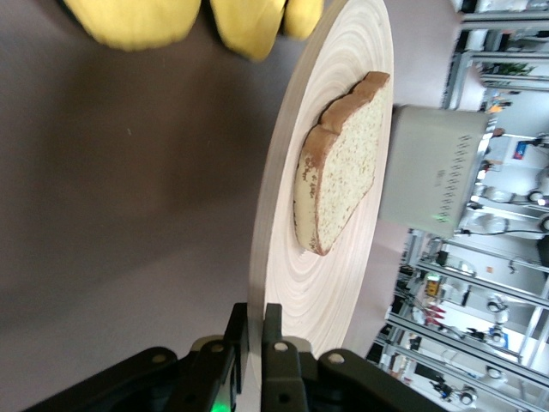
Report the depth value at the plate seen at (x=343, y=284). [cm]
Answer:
about 33.0 centimeters
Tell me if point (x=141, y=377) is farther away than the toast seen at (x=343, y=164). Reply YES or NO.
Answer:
NO
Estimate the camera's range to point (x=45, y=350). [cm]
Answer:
about 18.0 centimeters
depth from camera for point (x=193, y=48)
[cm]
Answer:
about 21.2 centimeters
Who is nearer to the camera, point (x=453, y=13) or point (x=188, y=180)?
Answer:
point (x=188, y=180)
